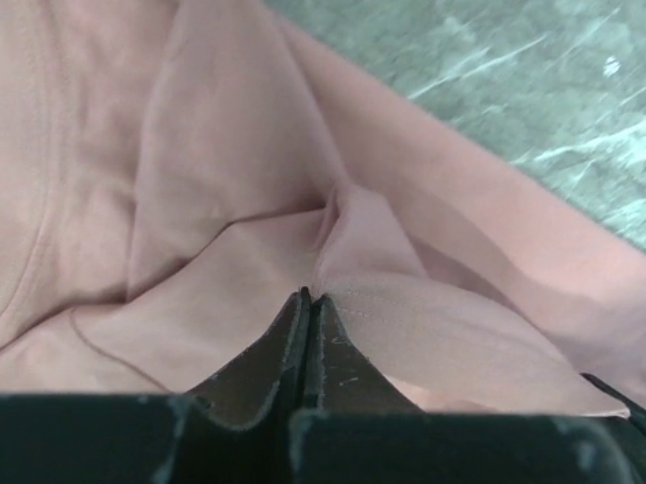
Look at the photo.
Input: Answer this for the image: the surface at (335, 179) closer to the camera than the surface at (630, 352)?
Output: yes
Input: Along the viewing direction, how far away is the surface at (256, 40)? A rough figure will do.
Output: approx. 15 cm
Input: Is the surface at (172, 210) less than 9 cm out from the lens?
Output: no
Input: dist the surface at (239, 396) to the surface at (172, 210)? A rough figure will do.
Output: approx. 11 cm
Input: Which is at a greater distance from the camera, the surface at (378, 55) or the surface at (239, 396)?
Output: the surface at (378, 55)
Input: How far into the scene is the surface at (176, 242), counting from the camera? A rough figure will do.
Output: approx. 18 cm
